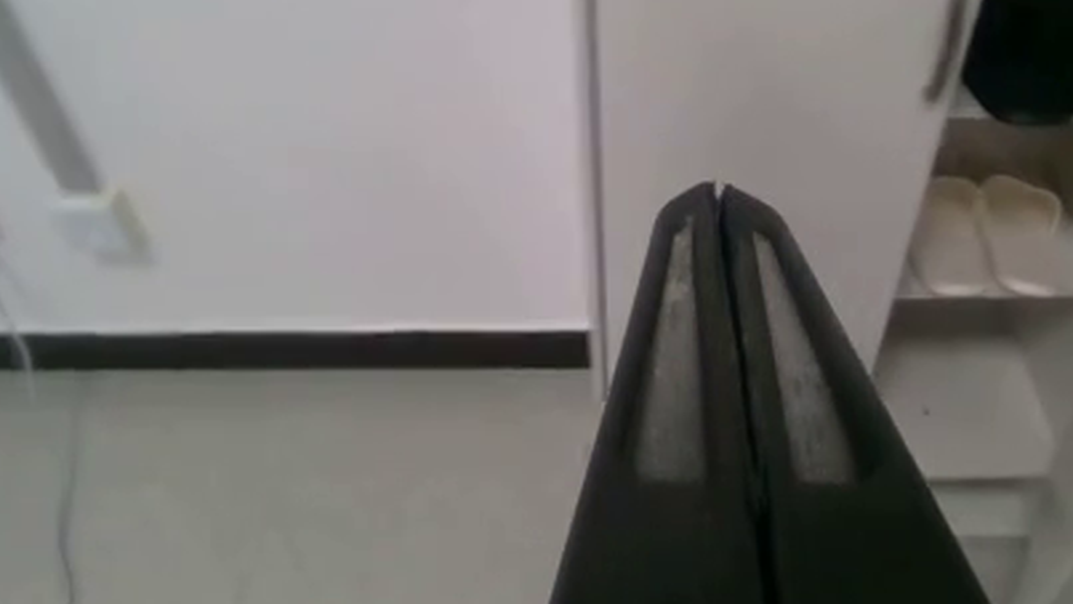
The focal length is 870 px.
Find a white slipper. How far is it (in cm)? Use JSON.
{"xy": [1018, 206], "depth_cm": 98.6}
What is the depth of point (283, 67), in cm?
96.8
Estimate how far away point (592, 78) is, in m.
0.613
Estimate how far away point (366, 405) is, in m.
1.263
